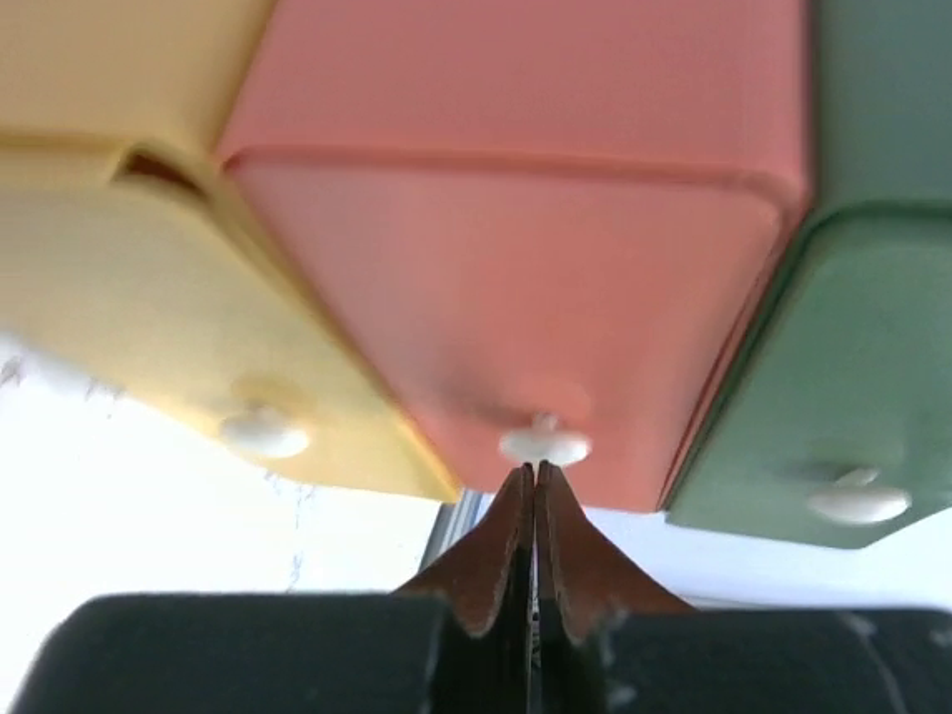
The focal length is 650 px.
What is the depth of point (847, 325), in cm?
8.6
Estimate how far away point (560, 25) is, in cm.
7.5
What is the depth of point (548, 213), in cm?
7.8
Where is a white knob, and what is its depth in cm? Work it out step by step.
Pixel: (260, 431)
Endpoints: (220, 431), (305, 431)
Apparent span = 305 - 220 = 85 px
Actual span ~ 1.9 cm
Distance = focal length * actual span / apparent span = 650 * 1.9 / 85 = 14.5 cm
